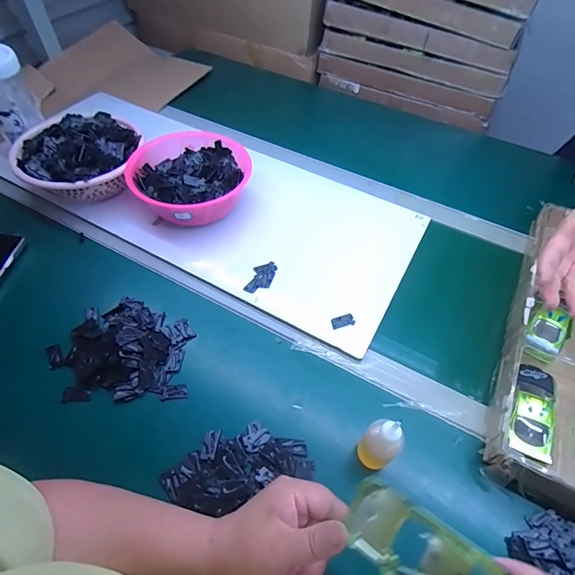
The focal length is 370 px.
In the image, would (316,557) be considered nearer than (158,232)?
Yes

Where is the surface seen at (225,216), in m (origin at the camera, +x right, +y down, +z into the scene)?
(-0.104, -0.118, 0.620)

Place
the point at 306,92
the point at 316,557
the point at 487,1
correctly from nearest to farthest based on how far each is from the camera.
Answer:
the point at 316,557, the point at 487,1, the point at 306,92

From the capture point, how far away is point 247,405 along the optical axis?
452mm

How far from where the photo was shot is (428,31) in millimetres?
821

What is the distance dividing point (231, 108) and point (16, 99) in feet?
1.444

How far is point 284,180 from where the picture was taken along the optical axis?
603 millimetres

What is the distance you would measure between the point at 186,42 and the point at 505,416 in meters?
1.071

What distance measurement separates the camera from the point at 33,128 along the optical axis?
2.088 feet

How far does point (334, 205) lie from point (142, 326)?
0.350 m

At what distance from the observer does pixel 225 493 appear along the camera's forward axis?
1.291ft

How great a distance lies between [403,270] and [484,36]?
0.587 meters

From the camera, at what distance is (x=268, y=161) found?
0.603 m

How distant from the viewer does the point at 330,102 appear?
99.8cm

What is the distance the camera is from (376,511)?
0.307 metres

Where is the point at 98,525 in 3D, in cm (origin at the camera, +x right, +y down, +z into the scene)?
(-15.5, 19.6, 30.6)

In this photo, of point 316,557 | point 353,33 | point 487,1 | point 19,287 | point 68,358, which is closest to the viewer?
point 316,557

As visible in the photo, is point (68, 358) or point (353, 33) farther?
point (353, 33)

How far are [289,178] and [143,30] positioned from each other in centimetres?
85.7

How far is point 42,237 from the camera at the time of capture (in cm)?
59.5

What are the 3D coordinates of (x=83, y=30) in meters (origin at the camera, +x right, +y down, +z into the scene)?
(-0.526, -0.661, 0.958)

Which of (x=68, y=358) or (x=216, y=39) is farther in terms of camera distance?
(x=216, y=39)

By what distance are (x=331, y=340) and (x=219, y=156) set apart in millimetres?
362
